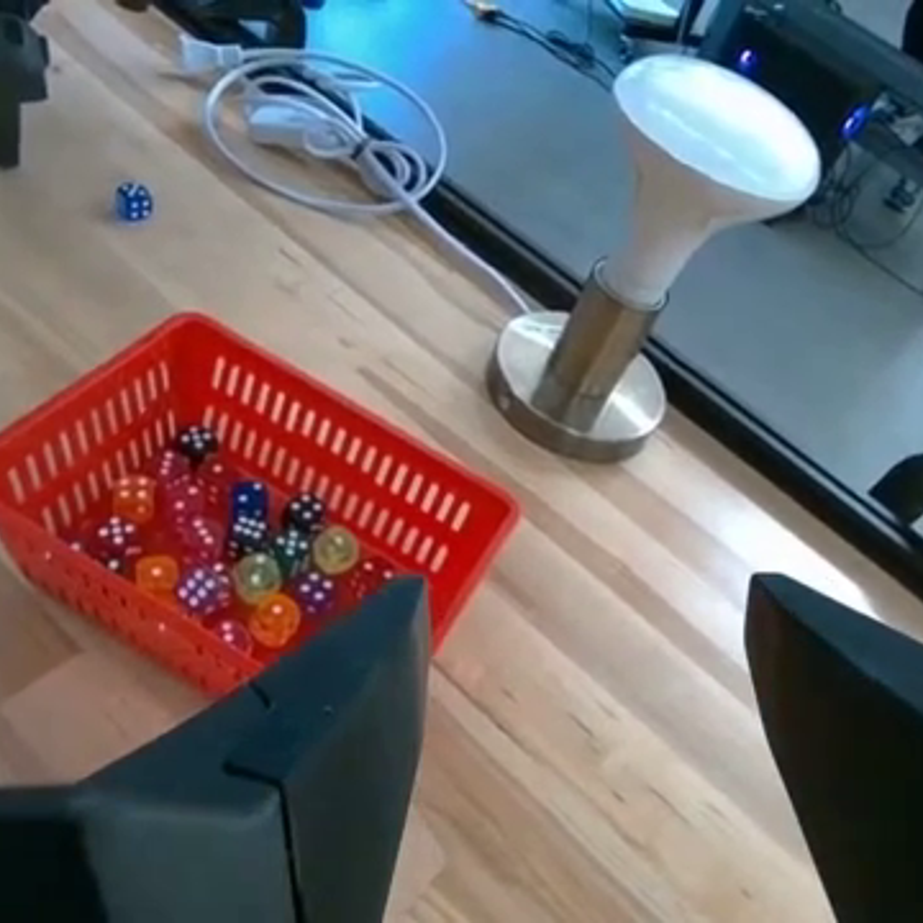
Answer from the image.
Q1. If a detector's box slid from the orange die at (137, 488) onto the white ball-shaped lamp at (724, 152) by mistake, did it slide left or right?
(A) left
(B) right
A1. B

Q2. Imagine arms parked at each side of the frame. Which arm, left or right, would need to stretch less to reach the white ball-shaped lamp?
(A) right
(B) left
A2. A

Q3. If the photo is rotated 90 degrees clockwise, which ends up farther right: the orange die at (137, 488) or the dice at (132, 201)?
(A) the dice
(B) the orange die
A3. A

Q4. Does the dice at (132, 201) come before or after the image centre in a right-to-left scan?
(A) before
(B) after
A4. B

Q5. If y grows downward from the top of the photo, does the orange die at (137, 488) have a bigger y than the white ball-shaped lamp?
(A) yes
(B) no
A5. A

